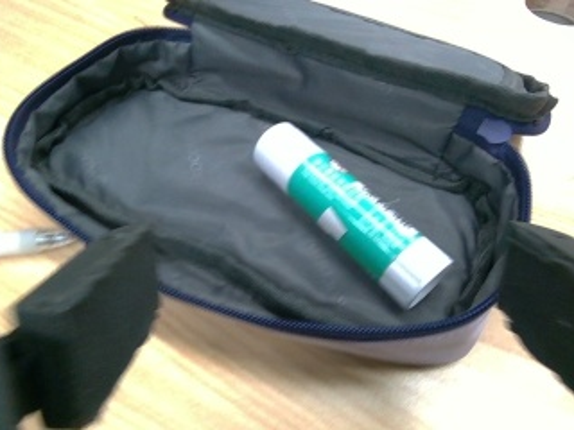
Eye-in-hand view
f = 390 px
**Is the white-and-green glue stick more than 5 cm wide, edge to edge?**
no

**Farther one, the blue zip or the white-and-green glue stick?**
blue zip

**So how long's the white-and-green glue stick in cm? Digits only.**
9.9

